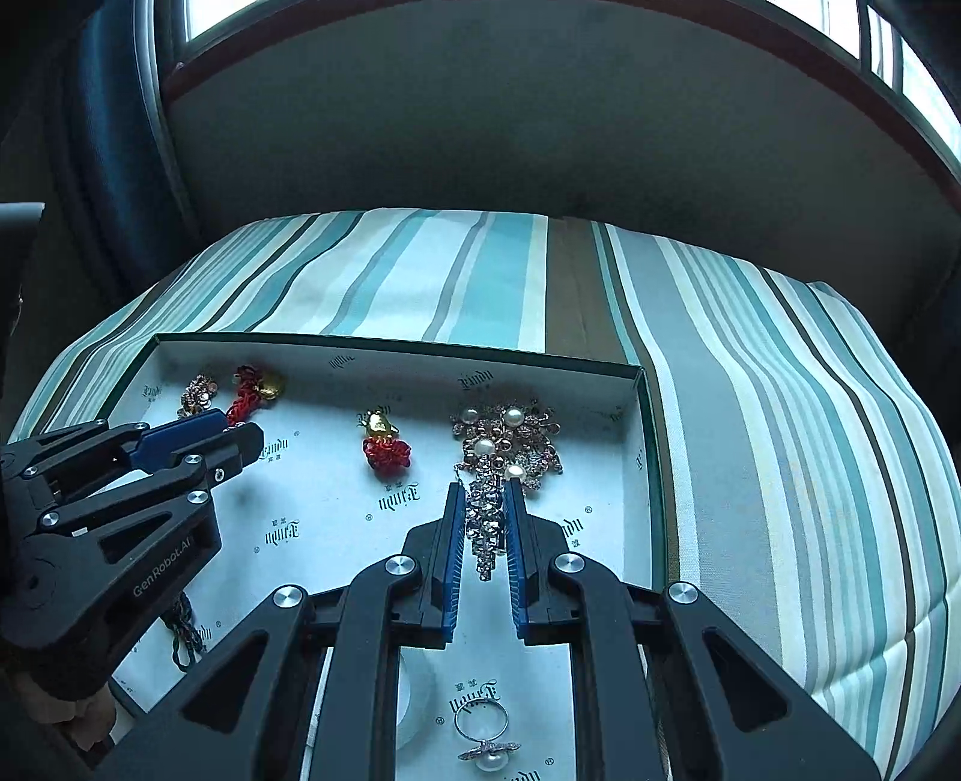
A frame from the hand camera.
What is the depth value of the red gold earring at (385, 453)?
0.158 m.
